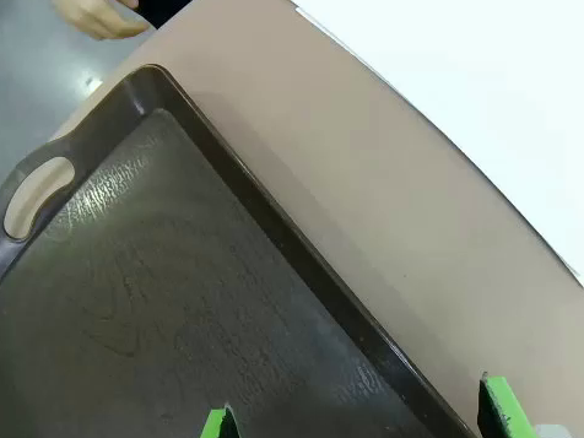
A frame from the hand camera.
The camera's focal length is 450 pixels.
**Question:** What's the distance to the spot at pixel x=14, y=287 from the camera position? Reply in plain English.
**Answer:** The spot at pixel x=14, y=287 has a depth from the camera of 301 mm.

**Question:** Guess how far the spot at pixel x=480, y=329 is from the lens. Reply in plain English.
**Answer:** The estimated depth of the spot at pixel x=480, y=329 from the camera is 220 mm.

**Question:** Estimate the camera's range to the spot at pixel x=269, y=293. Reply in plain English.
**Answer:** The depth of the spot at pixel x=269, y=293 is 248 mm.

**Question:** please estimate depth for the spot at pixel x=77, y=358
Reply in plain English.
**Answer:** The spot at pixel x=77, y=358 lies at roughly 272 mm from the camera.

